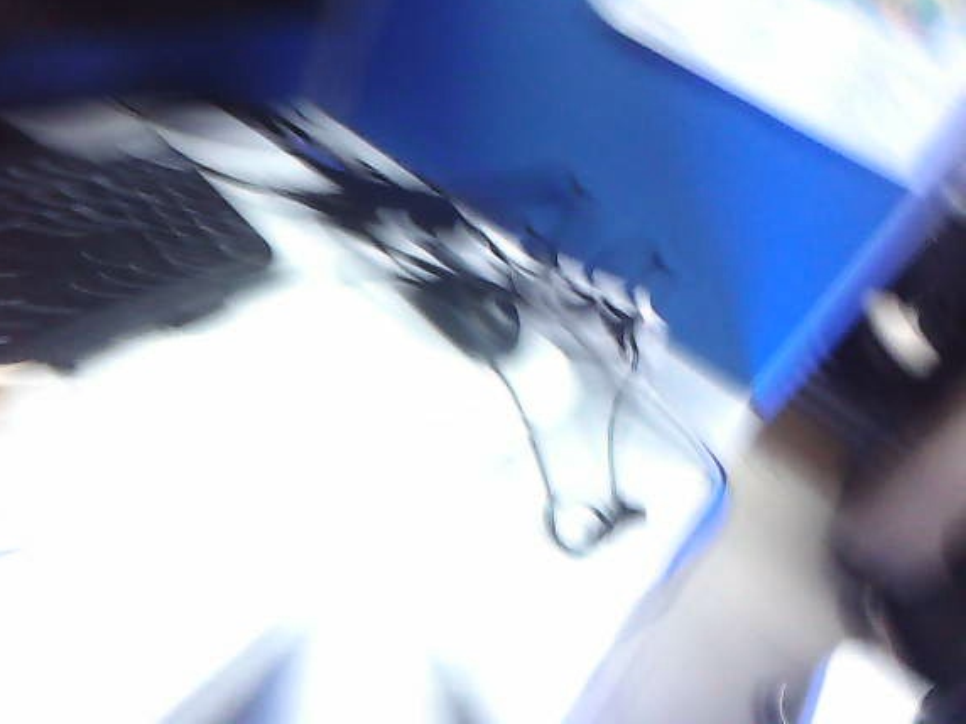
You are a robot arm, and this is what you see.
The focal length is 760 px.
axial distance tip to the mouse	41.0cm
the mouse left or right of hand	right
